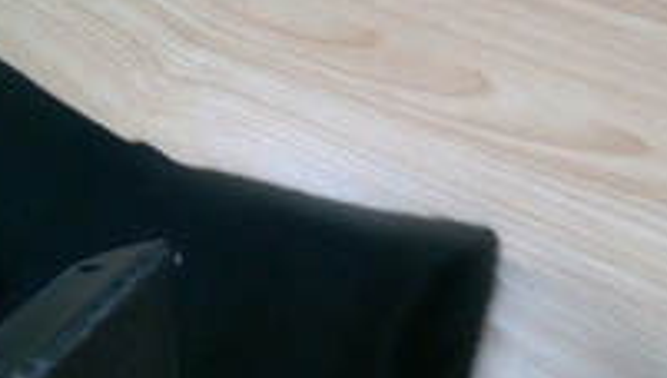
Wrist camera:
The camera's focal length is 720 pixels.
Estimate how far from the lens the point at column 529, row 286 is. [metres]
0.179 metres
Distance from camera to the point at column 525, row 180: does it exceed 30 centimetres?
no
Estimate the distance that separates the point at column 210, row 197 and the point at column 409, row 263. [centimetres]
5.5 centimetres
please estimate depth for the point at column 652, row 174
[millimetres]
195 millimetres
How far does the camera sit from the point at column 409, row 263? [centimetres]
16.6 centimetres
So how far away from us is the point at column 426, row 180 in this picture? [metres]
0.204 metres
